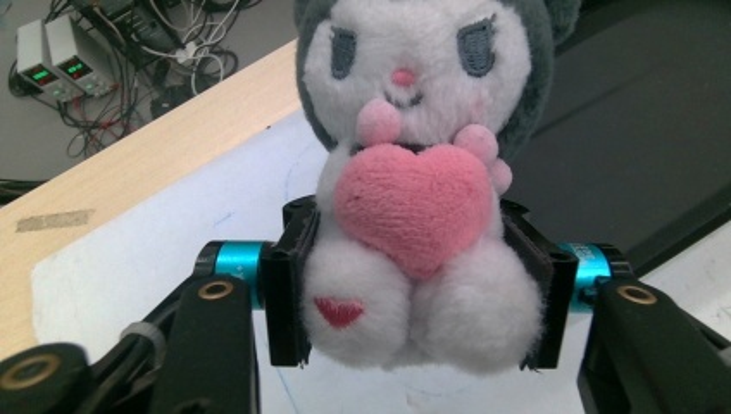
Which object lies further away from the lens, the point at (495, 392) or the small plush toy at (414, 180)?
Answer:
point at (495, 392)
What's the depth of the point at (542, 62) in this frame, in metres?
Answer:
0.07
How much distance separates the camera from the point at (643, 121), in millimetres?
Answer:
225
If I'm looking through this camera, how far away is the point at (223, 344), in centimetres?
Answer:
5
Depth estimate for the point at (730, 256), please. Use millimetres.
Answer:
192
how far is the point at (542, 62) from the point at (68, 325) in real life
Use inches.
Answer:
12
